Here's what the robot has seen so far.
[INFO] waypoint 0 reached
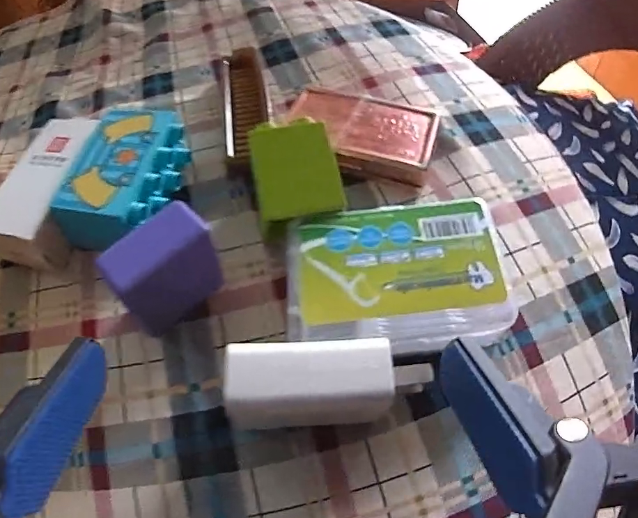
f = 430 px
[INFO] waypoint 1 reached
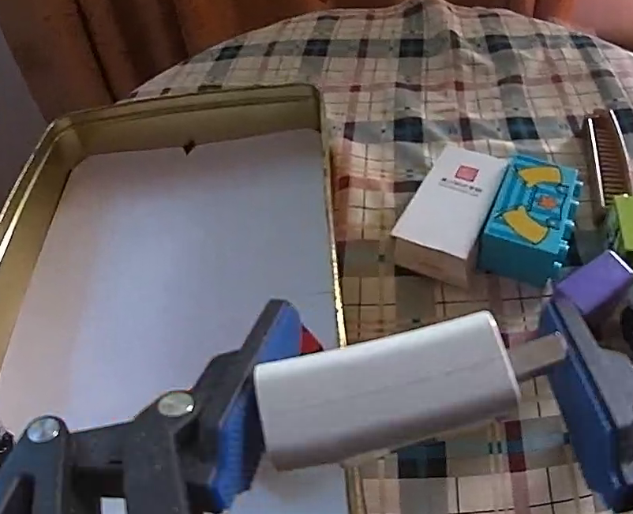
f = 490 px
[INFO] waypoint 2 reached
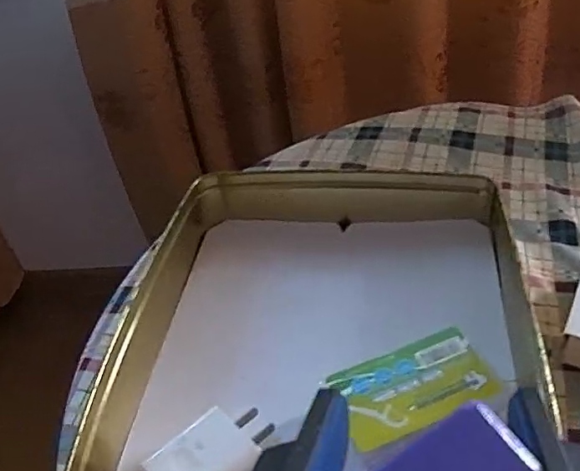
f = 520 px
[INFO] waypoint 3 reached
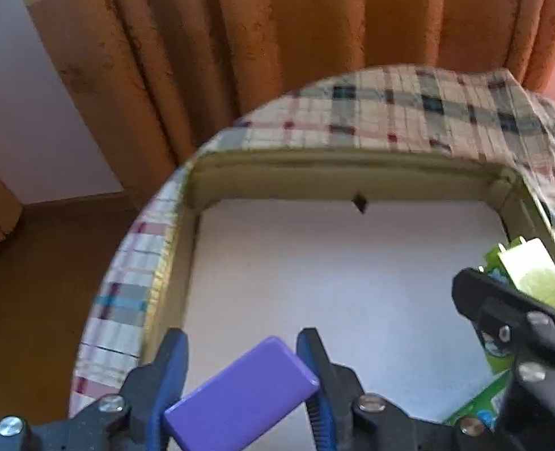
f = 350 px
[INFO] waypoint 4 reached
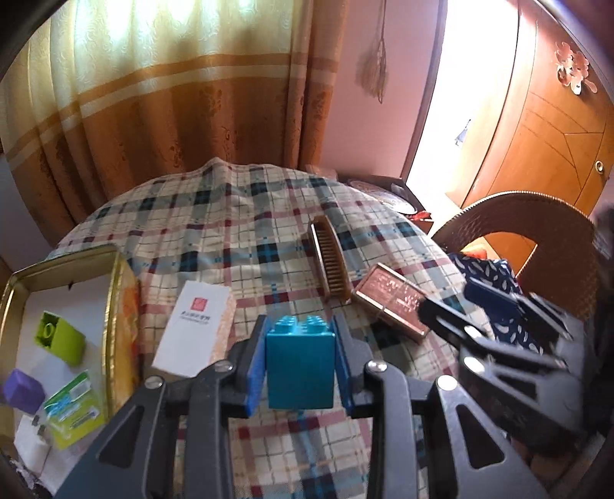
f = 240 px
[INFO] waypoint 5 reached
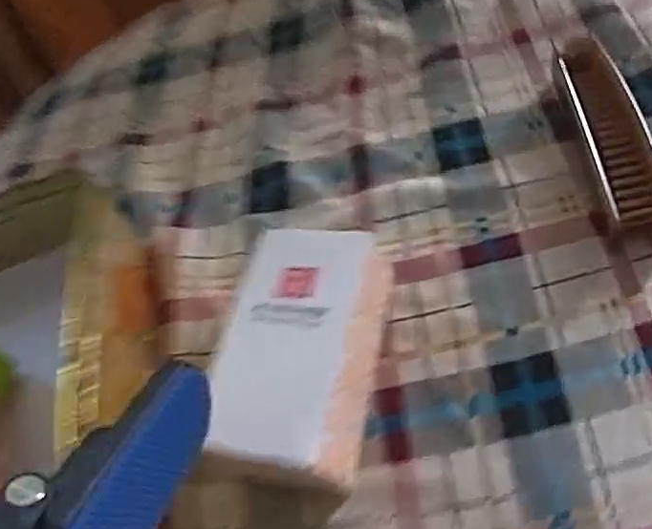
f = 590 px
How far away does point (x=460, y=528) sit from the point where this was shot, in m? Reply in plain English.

Point (x=460, y=528) sits about 0.147 metres away.

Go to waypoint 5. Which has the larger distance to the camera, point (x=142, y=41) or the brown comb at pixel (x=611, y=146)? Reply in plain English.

I think point (x=142, y=41).

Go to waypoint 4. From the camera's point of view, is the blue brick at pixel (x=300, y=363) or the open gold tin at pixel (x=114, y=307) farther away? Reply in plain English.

The open gold tin is farther.

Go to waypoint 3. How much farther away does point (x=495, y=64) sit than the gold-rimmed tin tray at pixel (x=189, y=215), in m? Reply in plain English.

Around 0.316 metres, I think.

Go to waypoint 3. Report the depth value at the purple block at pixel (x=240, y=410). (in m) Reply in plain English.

Looks like 0.074 metres.

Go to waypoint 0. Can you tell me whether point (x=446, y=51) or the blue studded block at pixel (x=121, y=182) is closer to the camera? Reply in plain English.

It looks like the blue studded block at pixel (x=121, y=182) is nearer.

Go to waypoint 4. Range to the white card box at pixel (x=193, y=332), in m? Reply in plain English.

Around 0.145 metres.

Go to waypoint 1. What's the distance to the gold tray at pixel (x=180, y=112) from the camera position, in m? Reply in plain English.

I'd say 0.302 metres.

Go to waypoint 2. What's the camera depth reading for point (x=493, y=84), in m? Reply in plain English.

0.657 metres, roughly.

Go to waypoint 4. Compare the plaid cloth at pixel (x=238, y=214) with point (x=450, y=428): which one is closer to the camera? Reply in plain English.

Point (x=450, y=428) is nearer.

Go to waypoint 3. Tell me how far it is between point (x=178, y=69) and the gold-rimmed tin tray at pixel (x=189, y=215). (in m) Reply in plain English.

Straight line: 0.492 metres.

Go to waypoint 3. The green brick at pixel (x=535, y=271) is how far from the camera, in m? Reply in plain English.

Approximately 0.102 metres.

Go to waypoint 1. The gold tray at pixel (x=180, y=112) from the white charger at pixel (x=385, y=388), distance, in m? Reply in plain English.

My estimate is 0.269 metres.

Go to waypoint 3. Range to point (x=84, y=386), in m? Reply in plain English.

About 0.150 metres.

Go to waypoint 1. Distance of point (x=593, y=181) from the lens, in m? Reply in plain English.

0.254 metres.

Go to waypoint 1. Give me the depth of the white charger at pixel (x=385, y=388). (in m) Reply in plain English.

The depth is 0.082 metres.

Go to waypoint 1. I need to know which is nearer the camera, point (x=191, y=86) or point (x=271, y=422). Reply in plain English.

Point (x=271, y=422) is nearer.

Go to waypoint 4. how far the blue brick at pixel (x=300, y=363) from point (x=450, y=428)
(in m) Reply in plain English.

Close to 0.068 metres.

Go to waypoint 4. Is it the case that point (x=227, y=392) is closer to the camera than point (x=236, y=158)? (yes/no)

Yes

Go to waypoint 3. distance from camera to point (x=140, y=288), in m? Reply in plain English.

Looks like 0.185 metres.

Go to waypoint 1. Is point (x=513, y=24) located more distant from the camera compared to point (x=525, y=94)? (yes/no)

Yes

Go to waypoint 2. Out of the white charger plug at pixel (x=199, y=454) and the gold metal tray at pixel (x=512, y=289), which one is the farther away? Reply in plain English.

The gold metal tray is deeper.

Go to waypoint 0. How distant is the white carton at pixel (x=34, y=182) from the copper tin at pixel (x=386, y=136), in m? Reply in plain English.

It comes to 0.164 metres.

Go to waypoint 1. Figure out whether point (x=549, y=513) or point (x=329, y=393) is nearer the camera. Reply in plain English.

The closer one is point (x=329, y=393).

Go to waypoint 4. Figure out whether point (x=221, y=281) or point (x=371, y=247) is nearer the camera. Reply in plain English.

Point (x=221, y=281), it seems.

